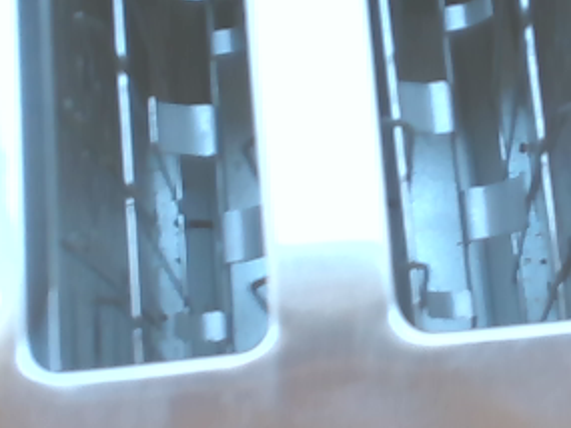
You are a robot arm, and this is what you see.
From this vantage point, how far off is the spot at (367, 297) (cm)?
18.0 centimeters
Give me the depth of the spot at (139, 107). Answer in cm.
26.2 centimeters
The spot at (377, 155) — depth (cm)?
18.8 centimeters
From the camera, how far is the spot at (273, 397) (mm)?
176 millimeters
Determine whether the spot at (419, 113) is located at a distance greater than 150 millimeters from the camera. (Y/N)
Y
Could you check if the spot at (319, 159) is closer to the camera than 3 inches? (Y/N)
N
